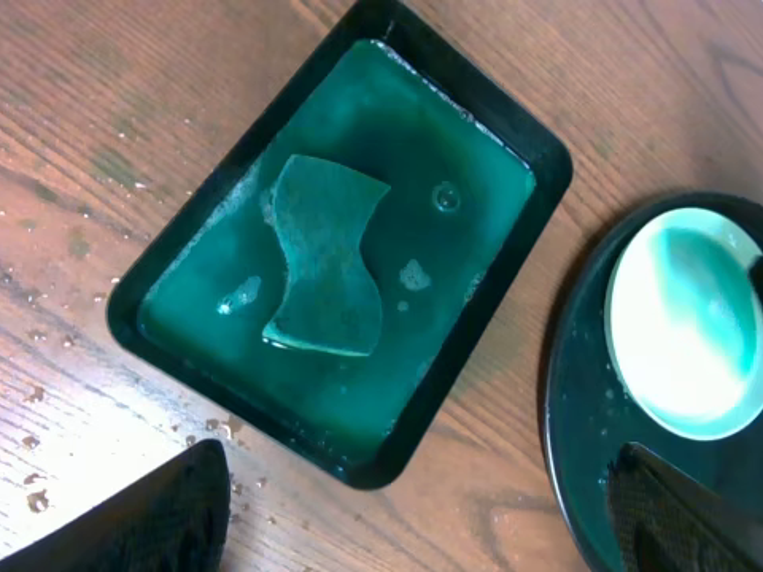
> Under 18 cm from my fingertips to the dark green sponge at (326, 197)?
No
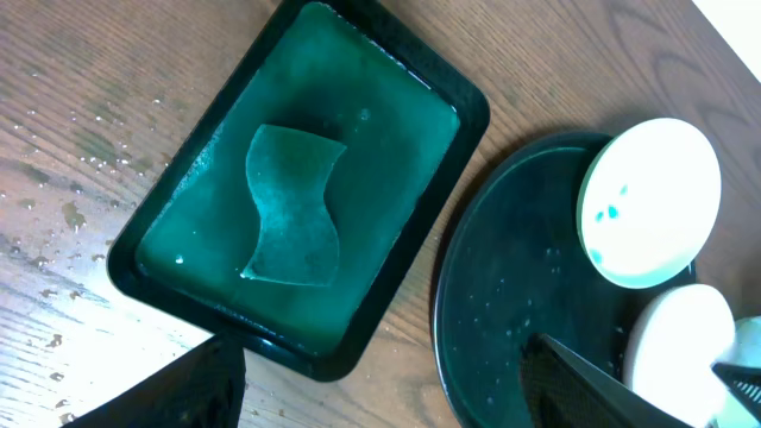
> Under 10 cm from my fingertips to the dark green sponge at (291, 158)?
No
